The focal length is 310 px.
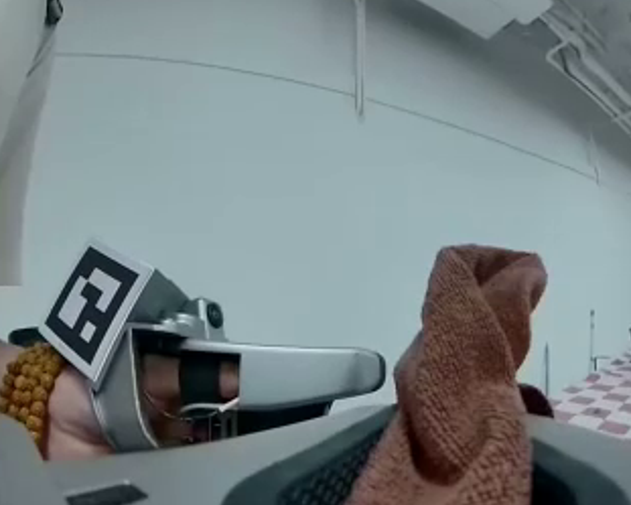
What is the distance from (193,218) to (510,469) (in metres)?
1.171

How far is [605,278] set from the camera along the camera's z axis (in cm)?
173.6

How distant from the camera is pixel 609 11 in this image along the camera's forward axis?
4.557ft

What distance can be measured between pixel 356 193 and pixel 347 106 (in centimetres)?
41.4

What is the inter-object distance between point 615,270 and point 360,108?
2579mm

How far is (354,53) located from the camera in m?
1.369

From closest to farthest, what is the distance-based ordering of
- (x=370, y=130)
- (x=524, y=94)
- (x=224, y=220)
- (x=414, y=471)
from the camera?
1. (x=414, y=471)
2. (x=224, y=220)
3. (x=370, y=130)
4. (x=524, y=94)

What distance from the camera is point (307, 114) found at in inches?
49.95

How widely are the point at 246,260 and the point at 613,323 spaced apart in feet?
9.084

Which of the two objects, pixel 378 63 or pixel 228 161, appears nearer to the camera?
pixel 228 161

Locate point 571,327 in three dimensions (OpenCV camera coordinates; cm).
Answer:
(165.8, 54.2, 153.2)

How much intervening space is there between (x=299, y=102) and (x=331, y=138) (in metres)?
0.208

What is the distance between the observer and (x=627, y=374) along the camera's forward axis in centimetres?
66.8

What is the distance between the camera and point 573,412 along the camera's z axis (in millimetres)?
601

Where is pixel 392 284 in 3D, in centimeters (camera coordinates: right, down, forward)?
(31.4, 13.8, 125.9)

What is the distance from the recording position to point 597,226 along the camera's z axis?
1793mm

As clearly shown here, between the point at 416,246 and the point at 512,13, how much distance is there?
1524 mm

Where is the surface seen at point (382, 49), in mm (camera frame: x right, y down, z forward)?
(275, -1063, 1422)

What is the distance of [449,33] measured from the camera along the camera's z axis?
1581 millimetres

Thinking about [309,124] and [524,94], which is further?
[524,94]

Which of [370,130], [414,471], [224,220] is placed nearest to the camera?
[414,471]

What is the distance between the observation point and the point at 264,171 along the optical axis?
1.197m

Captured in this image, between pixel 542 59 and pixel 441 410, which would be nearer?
pixel 441 410
